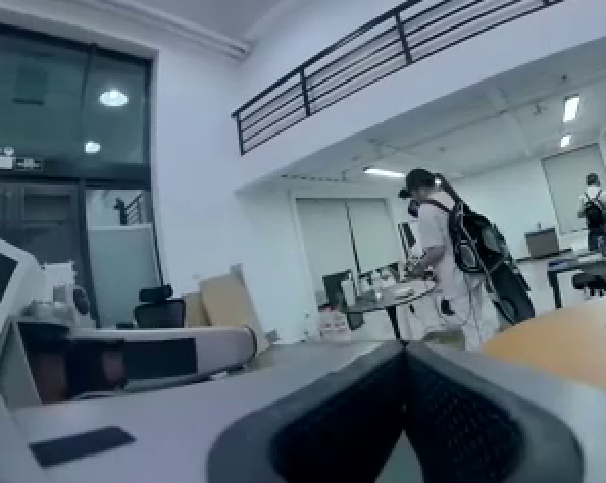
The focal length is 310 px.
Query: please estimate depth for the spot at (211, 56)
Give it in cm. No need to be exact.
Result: Roughly 430 cm from the viewpoint.
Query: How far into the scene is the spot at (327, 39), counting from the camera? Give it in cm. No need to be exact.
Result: It's roughly 328 cm from the lens.
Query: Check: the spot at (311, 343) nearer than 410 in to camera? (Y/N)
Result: Y
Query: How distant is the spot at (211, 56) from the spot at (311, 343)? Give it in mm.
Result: My estimate is 4416 mm.
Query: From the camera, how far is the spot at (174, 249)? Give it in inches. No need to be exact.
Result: About 154 in from the camera.
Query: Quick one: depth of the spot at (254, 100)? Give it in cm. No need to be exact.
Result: Around 412 cm.
